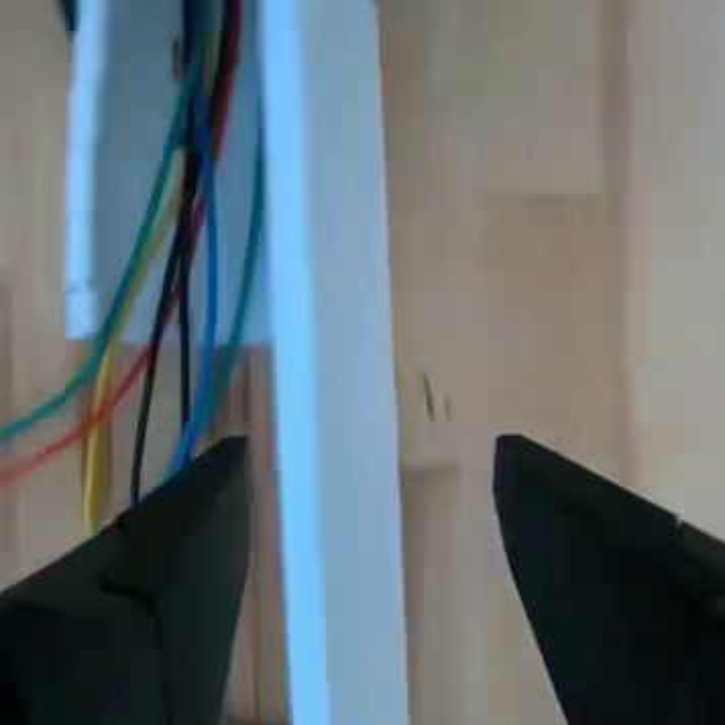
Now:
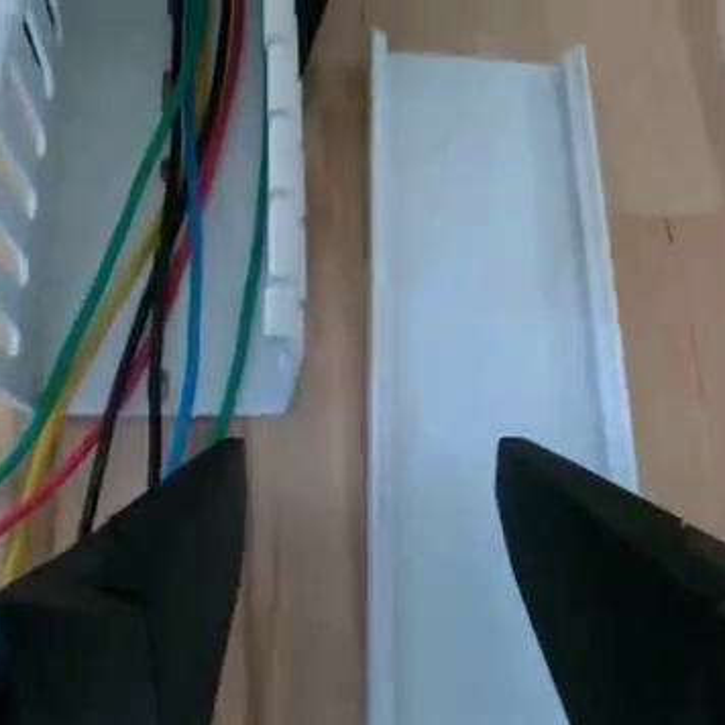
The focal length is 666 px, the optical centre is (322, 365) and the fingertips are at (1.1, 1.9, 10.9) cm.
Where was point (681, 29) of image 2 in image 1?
[596, 26]
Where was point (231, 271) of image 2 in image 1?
[238, 228]
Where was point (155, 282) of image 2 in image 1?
[181, 233]
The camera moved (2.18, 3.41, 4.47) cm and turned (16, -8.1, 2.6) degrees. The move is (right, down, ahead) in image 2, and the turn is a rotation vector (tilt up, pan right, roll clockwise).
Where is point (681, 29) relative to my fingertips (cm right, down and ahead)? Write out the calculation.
In image 1: (596, 26)
Lens distortion: small
With the camera's turn undone = (596, 26) rotated by (-16, 8.1, -2.6) degrees = (668, 209)
Parallax in y = 209 − 29 = 180 px
Pixels from centre = 209 − 365 = -156 px
Depth = (focal length × move down − pixels from centre × move ahead) ÷ parallax = (666 × 3.41 − (-156) × 4.47) ÷ 180 = (2271.06 − (-697.32)) ÷ 180 = 2968.38 ÷ 180 = 16.5 cm
Right of the camera = (x − centre x) × depth ÷ focal length = (681 − 322) × 16.5 ÷ 666 = 8.9 cm
Down from the camera = (y − centre y) × depth ÷ focal length = (29 − 365) × 16.5 ÷ 666 = -8.3 cm
From the fingertips = (right, down, depth) − fingertips = (8.9, -8.3, 16.5) − (1.1, 1.9, 10.9) = (7.8, -10.2, 5.6) cm
Between the fingers? no
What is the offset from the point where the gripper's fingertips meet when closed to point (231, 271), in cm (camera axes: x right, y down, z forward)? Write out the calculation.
In image 1: (238, 228)
Lens distortion: small
With the camera's turn undone = (238, 228) rotated by (-16, 8.1, -2.6) degrees = (332, 418)
Parallax in y = 418 − 271 = 147 px
Pixels from centre = 418 − 365 = 53 px
Depth = (focal length × move down − pixels from centre × move ahead) ÷ parallax = (666 × 3.41 − 53 × 4.47) ÷ 147 = (2271.06 − 236.91) ÷ 147 = 2034.15 ÷ 147 = 13.8 cm
Right of the camera = (x − centre x) × depth ÷ focal length = (231 − 322) × 13.8 ÷ 666 = -1.9 cm
Down from the camera = (y − centre y) × depth ÷ focal length = (271 − 365) × 13.8 ÷ 666 = -1.9 cm
From the fingertips = (right, down, depth) − fingertips = (-1.9, -1.9, 13.8) − (1.1, 1.9, 10.9) = (-3.0, -3.8, 2.9) cm
Between the fingers? no
